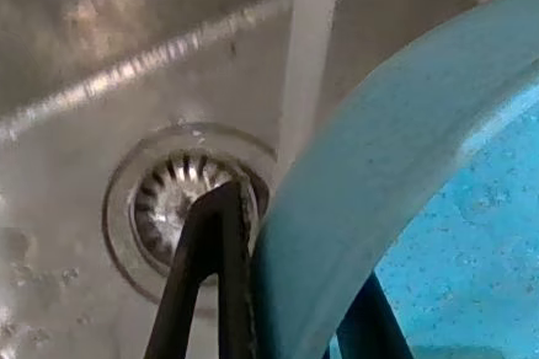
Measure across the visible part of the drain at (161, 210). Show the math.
True size ≈ 11.0 cm
Endpoints: (109, 250), (256, 140)
Size in the image = √((256 - 109)² + (250 - 140)²) = 184 px
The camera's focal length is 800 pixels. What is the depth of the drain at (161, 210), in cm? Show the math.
Depth = focal length × true size / size in the image = 800 × 11.0 / 184 = 47.8 cm
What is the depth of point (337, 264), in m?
0.082
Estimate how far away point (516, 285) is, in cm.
14.7
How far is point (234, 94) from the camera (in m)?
0.490
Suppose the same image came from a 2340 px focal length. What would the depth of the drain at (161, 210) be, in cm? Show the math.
Depth = focal length × true size / size in the image = 2340 × 11.0 / 184 = 139.9 cm
